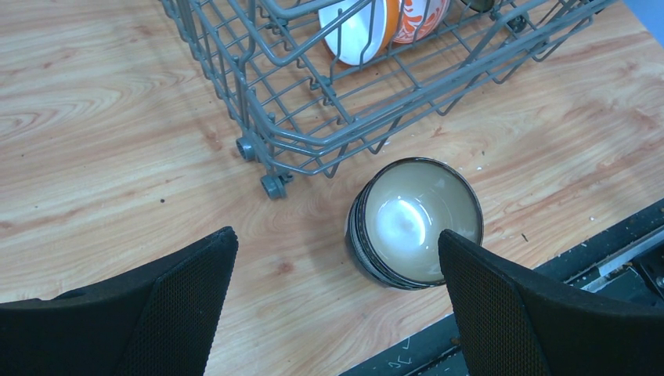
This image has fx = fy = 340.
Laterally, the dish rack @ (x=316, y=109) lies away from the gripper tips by 3.1 centimetres left.
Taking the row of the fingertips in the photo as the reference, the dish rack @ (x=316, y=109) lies above it.
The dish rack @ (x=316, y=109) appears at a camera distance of 42.6 centimetres.
